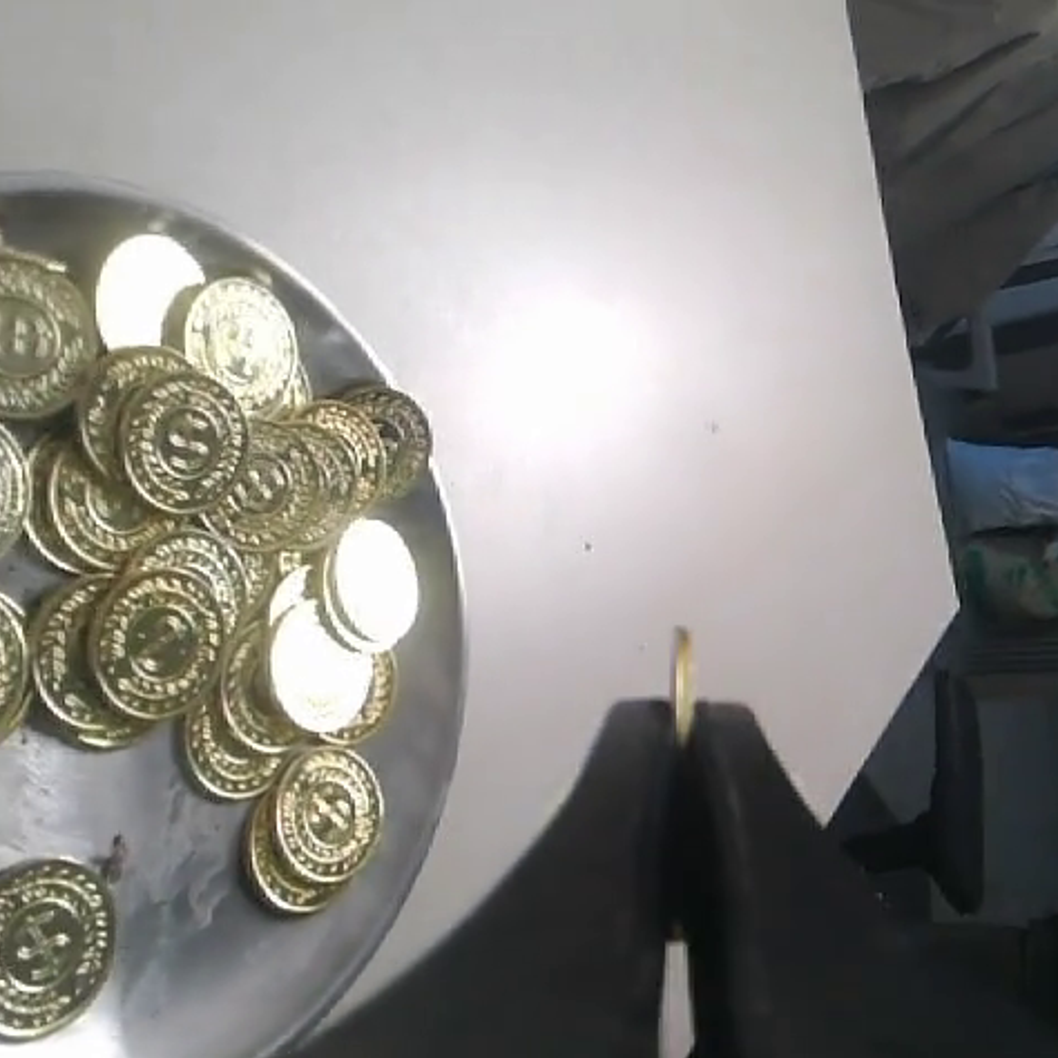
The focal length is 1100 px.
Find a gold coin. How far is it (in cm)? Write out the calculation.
Position in the image: (329, 804)
Opposite edges: (328, 748), (328, 882)
Apparent size = 882 - 748 = 134 px
True size ≈ 3.4 cm
Distance from the camera = focal length × true size / apparent size = 1100 × 3.4 / 134 = 27.9 cm
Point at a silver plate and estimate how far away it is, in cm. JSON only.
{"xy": [219, 983], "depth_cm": 26.4}
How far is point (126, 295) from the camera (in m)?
0.26
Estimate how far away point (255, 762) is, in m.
0.28
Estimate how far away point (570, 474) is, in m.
0.42
